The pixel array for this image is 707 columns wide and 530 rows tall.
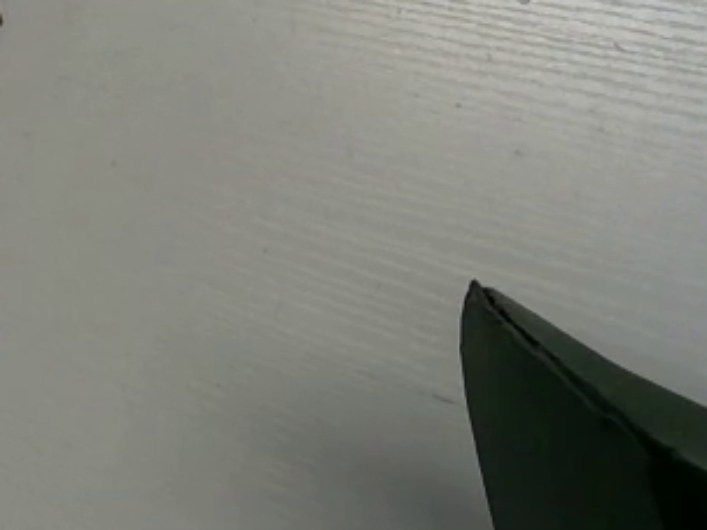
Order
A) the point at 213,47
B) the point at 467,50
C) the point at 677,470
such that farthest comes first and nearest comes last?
the point at 213,47, the point at 467,50, the point at 677,470

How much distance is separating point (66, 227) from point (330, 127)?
107mm

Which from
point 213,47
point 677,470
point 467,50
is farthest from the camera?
point 213,47

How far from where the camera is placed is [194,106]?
0.31 metres

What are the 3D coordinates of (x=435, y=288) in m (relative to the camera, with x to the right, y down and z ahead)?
(0.025, 0.007, 0.297)

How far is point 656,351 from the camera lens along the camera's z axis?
28.2 centimetres

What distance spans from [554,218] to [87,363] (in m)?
0.17

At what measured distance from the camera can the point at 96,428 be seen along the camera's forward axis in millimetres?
333

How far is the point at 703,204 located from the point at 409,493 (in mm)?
127

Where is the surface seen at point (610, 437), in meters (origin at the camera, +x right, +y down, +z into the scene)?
(0.025, 0.017, 0.093)

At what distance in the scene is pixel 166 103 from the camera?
314 mm

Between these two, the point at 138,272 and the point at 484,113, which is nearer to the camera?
the point at 484,113

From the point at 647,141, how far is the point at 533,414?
0.18 meters

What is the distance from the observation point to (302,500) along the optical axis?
0.32 m

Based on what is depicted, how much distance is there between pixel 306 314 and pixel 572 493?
0.21m

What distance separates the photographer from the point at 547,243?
11.28 inches

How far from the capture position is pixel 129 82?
31.7 centimetres

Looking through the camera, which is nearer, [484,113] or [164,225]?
[484,113]

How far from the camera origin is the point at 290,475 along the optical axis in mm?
315

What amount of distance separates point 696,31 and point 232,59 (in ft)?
0.47

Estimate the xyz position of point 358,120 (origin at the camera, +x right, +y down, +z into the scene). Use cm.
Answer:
(0.1, -4.7, 29.8)

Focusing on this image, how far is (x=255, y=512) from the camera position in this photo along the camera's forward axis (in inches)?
12.59

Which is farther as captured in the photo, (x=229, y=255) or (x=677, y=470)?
(x=229, y=255)
